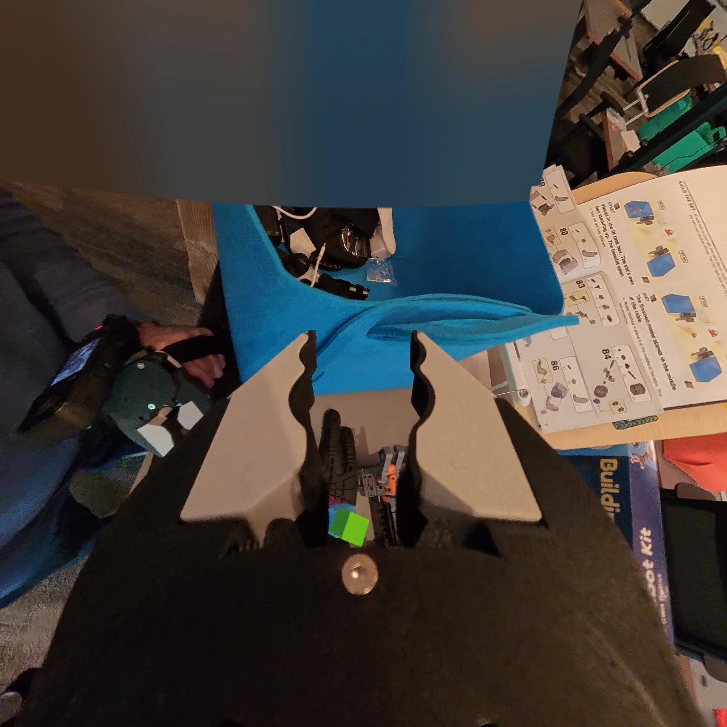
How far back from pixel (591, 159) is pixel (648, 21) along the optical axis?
About 2.252m.
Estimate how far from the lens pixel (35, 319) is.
About 0.326m.
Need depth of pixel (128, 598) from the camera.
About 0.050m.
